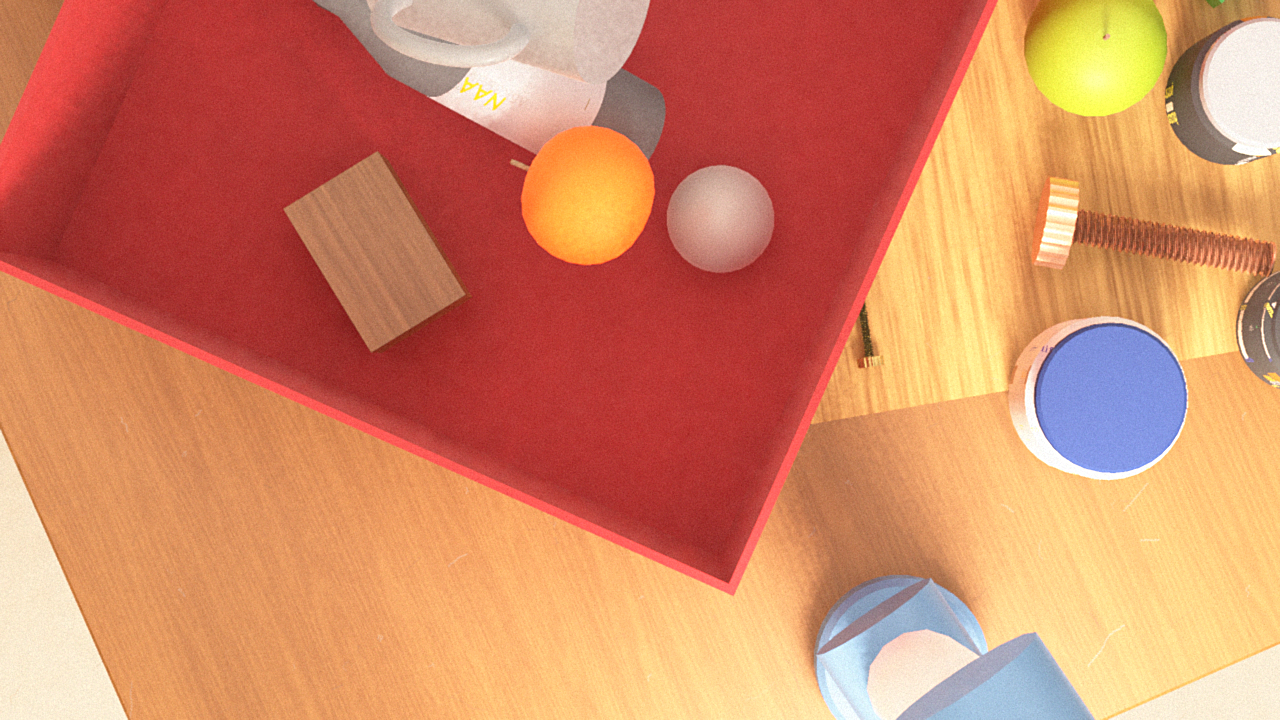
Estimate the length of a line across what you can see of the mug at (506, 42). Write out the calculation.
Real size ~ 12.3 cm
Edge pixels: (385, 42), (635, 42)
Size in pixels = 635 - 385 = 250 px
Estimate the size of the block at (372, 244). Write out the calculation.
Real size ~ 8.9 cm
Edge pixels: (332, 179), (423, 327)
Size in pixels = sqrt((423 - 332)**2 + (327 - 179)**2) = 174 px
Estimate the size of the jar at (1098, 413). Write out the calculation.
Real size ~ 8.2 cm
Edge pixels: (1098, 317), (1098, 478)
Size in pixels = 478 - 317 = 161 px
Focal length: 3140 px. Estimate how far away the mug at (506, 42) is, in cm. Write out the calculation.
Distance from the camera = focal length * real size / size in pixels = 3140 * 12.3 / 250 = 154.5 cm
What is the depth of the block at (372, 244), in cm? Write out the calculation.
Distance from the camera = focal length * real size / size in pixels = 3140 * 8.9 / 174 = 160.6 cm
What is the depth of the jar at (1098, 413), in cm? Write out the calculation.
Distance from the camera = focal length * real size / size in pixels = 3140 * 8.2 / 161 = 159.9 cm
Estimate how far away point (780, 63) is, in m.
1.69
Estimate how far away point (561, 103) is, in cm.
158.0
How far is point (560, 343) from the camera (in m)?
1.69
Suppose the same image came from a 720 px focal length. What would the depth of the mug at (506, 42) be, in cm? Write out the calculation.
Distance from the camera = focal length * real size / size in pixels = 720 * 12.3 / 250 = 35.4 cm
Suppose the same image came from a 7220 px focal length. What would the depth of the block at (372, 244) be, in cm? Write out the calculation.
Distance from the camera = focal length * real size / size in pixels = 7220 * 8.9 / 174 = 369.3 cm
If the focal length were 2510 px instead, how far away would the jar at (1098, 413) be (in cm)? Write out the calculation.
Distance from the camera = focal length * real size / size in pixels = 2510 * 8.2 / 161 = 127.8 cm
